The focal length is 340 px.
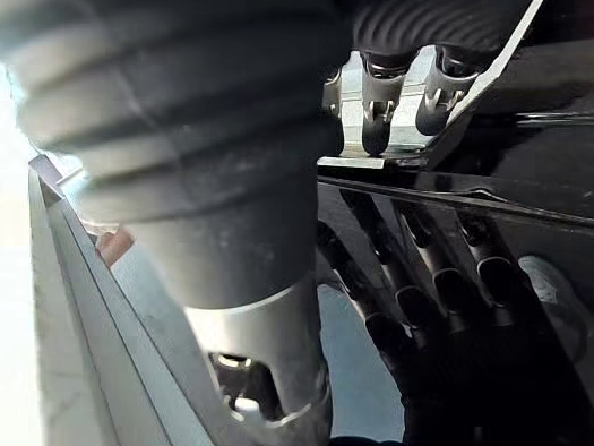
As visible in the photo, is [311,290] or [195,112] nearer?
[195,112]

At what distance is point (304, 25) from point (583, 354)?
127 mm

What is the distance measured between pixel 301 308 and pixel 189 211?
3.3cm

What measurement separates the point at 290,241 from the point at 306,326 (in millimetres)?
22

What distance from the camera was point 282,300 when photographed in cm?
7.2

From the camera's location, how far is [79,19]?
0.046 metres

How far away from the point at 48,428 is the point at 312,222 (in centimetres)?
9.1

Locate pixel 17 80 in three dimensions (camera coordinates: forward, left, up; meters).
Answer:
(0.055, 0.043, 0.022)

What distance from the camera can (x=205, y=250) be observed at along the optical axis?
66 millimetres

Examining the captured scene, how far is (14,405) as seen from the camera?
9.9cm

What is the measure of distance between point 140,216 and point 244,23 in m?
0.036

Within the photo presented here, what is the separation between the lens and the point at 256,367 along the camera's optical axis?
75 millimetres

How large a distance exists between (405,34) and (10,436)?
0.143 m

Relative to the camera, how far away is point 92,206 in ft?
0.204

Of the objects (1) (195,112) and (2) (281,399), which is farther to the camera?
(2) (281,399)

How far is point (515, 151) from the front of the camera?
15.1 cm

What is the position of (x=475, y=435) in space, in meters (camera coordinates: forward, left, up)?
(0.101, -0.056, -0.066)

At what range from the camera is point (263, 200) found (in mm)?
63

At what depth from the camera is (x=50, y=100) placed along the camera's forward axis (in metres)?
0.054

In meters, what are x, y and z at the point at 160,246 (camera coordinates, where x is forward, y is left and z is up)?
(0.066, 0.026, -0.005)

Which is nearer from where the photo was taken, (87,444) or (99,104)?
(99,104)
